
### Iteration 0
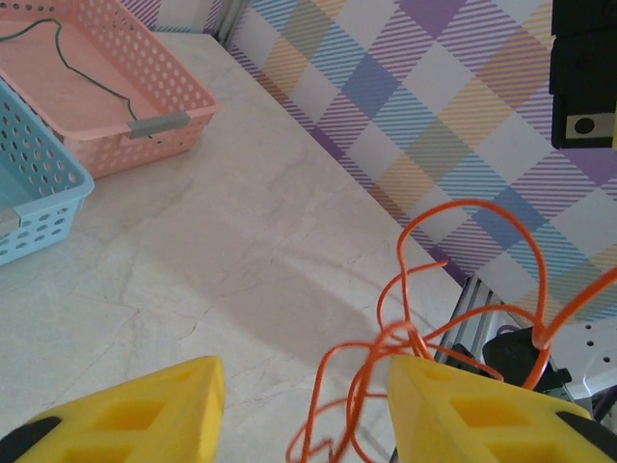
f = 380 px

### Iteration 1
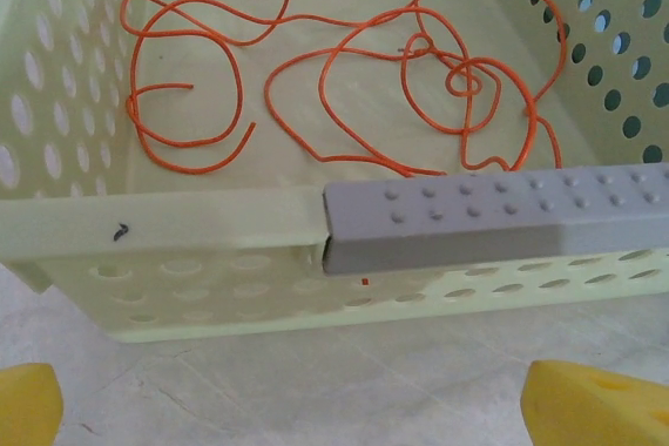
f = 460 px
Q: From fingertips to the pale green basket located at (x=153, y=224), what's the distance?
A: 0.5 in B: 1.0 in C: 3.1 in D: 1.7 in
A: D
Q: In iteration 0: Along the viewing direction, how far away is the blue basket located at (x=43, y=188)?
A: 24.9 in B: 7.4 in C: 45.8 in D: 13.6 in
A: D
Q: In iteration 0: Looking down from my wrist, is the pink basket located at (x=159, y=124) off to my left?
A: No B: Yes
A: B
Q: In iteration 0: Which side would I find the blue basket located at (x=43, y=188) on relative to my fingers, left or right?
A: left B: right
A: A
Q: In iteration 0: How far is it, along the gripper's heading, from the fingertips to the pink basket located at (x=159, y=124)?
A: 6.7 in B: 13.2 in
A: B
